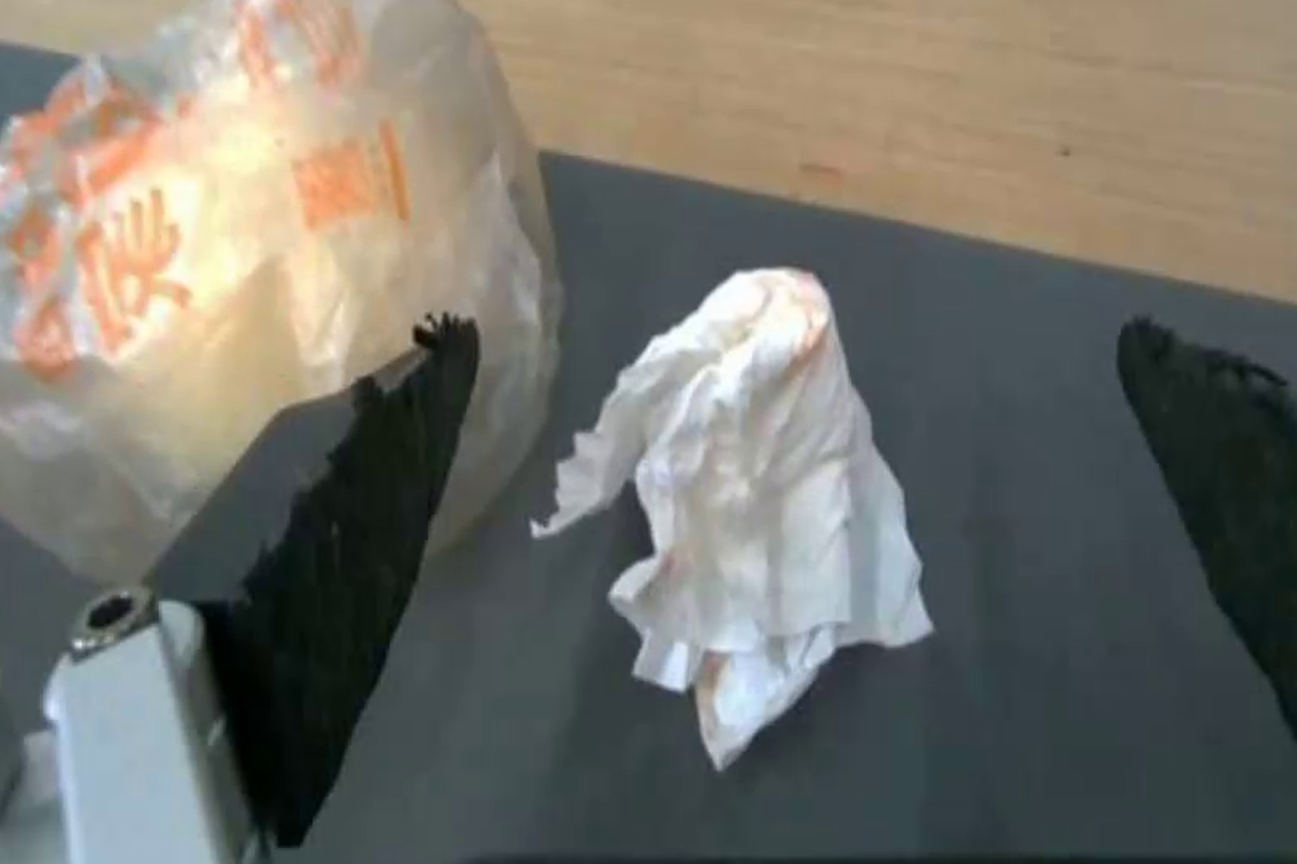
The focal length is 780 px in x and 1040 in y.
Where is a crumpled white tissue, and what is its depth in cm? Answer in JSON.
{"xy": [759, 494], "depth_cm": 12.4}
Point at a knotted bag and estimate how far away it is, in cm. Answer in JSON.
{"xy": [239, 238], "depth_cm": 11.5}
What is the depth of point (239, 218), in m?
0.116
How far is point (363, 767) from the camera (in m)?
0.118
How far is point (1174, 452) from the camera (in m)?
0.109
